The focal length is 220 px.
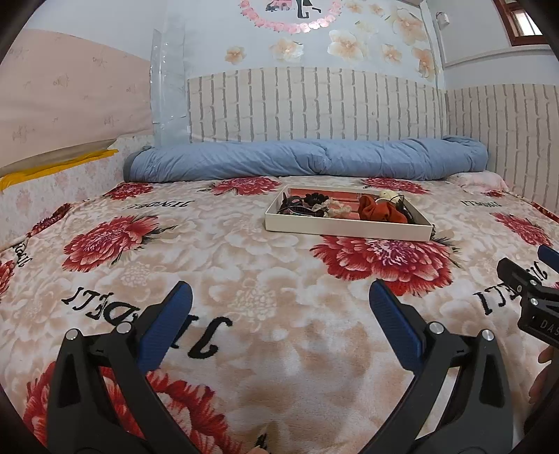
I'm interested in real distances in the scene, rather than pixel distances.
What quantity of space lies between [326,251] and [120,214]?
593 millimetres

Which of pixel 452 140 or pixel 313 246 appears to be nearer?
pixel 313 246

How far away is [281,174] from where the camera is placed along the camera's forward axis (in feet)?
2.950

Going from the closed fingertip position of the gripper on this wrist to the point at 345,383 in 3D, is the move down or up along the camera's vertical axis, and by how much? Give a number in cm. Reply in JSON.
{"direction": "down", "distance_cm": 9.5}

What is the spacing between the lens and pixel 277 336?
18.9 centimetres

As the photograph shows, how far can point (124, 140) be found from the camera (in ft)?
2.831

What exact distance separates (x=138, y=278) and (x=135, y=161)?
0.907 m

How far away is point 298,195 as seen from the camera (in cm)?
61.3

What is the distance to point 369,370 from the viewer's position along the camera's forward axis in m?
0.141

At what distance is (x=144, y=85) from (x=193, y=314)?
1405 millimetres

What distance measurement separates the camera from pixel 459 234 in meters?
0.356

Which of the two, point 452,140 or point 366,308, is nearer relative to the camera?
point 366,308

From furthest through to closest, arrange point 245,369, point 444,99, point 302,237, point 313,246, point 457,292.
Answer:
point 444,99
point 302,237
point 313,246
point 457,292
point 245,369

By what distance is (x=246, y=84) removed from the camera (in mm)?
1117

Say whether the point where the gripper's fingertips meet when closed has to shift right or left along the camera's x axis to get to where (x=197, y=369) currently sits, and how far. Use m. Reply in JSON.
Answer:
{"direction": "left", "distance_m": 0.071}

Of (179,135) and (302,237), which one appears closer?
(302,237)

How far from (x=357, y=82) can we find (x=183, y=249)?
1358mm

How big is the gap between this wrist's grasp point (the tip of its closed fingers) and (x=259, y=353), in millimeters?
94

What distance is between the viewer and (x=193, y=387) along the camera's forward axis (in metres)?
0.127

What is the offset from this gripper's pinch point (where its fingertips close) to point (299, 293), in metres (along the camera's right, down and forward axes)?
(0.024, 0.050, 0.117)

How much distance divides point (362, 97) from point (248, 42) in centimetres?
81.0

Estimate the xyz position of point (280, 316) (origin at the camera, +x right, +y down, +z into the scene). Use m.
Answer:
(0.001, 0.100, 0.214)

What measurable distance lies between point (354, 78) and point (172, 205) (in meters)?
1.261

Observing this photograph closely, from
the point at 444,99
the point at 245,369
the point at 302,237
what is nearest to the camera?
the point at 245,369

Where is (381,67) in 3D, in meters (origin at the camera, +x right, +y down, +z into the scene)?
(0.670, -1.013, 1.027)

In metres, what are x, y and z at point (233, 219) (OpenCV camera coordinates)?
(-0.097, -0.006, 0.454)

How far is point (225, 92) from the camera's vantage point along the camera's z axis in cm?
113.5
